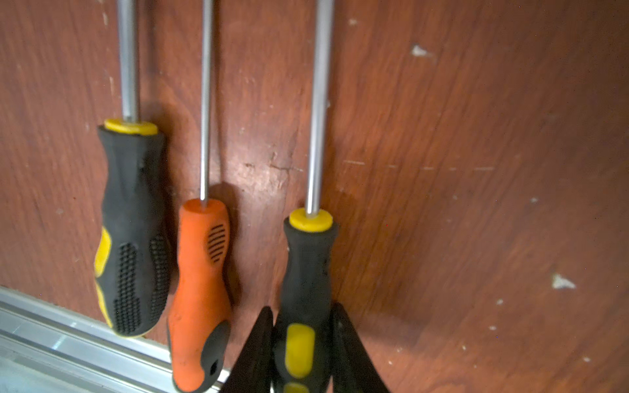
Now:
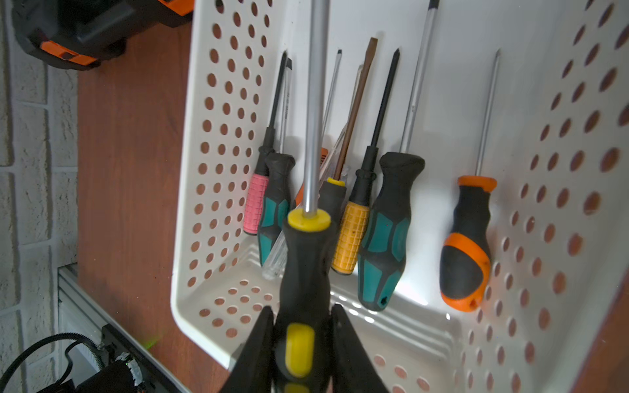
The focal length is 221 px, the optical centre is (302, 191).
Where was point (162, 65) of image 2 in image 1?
out of view
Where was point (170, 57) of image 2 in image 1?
out of view
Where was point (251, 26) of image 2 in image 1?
out of view
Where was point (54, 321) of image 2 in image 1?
out of view
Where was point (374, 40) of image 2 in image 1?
out of view
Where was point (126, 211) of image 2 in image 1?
out of view
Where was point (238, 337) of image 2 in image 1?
out of view
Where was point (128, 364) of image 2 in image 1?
out of view
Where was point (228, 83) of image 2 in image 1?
out of view
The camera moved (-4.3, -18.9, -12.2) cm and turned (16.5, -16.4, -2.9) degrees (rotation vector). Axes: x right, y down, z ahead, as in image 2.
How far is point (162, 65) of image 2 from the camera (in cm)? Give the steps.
In image 1: out of view, so can't triangulate
Depth ≈ 29.1 cm
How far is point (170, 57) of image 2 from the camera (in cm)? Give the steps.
In image 1: out of view, so can't triangulate
Depth ≈ 28.2 cm
